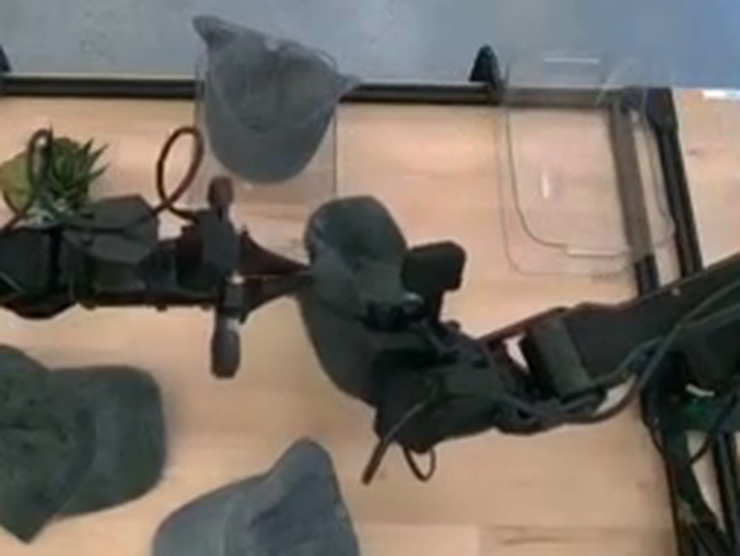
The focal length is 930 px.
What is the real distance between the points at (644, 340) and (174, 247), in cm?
39.6
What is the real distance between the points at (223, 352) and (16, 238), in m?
0.20
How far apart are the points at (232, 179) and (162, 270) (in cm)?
11.1
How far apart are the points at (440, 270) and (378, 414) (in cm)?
13.4
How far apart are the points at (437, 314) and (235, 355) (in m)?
0.18
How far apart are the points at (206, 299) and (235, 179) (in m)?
0.12
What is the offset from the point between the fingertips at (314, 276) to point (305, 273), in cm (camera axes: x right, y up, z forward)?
-0.8, 0.3, -0.1
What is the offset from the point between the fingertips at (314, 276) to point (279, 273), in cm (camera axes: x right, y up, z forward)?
-3.3, 0.3, 0.4
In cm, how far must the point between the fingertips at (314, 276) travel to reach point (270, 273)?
4.2
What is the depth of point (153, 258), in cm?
83.1
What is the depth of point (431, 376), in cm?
70.8
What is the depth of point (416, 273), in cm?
80.1
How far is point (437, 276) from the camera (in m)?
0.81
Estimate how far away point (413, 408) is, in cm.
71.9
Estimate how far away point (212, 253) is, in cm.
78.2
